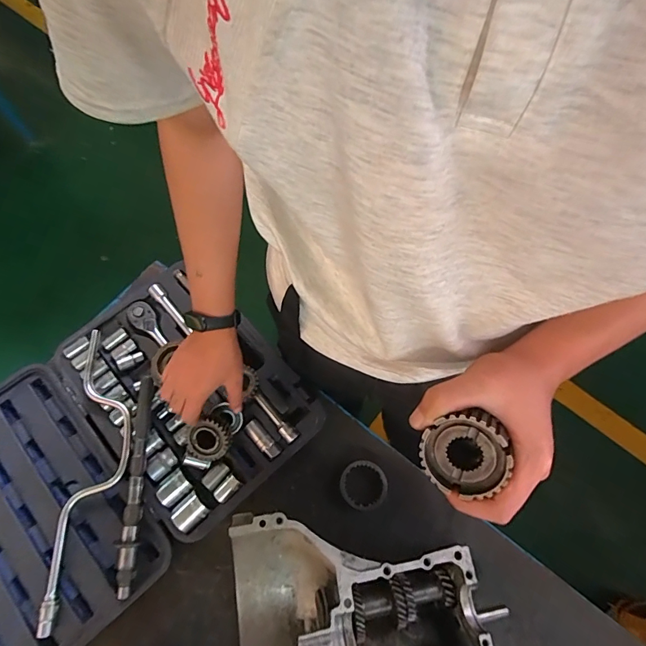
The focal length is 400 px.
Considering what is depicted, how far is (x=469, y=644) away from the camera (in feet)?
1.625

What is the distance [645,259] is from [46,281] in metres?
1.998

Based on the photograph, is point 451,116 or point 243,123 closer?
point 451,116

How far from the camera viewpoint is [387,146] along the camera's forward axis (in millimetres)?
172

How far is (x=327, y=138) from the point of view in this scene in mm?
196

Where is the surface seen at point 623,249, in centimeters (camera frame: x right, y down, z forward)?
(14.7, -3.6, 19.9)

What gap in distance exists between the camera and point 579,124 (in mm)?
162

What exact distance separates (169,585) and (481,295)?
0.604 m

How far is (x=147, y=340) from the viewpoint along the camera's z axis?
0.648 m

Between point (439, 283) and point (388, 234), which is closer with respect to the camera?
point (388, 234)

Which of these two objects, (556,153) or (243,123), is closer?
(556,153)

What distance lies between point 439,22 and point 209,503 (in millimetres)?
599

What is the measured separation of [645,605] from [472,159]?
1.414 meters

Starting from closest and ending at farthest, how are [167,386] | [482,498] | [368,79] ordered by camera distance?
[368,79] < [482,498] < [167,386]

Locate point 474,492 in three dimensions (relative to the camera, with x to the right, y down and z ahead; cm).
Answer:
(10.0, 11.2, 26.8)

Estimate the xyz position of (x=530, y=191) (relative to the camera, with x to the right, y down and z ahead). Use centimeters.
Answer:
(9.5, -6.1, 18.6)

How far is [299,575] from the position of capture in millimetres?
565

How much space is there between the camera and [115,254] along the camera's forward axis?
186.4cm

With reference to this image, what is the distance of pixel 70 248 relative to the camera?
171.9 cm

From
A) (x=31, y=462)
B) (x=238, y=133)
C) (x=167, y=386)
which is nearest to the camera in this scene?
(x=238, y=133)

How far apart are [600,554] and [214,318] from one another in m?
1.361

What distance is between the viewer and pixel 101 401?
1.922 feet

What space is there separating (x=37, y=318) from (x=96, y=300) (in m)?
0.241
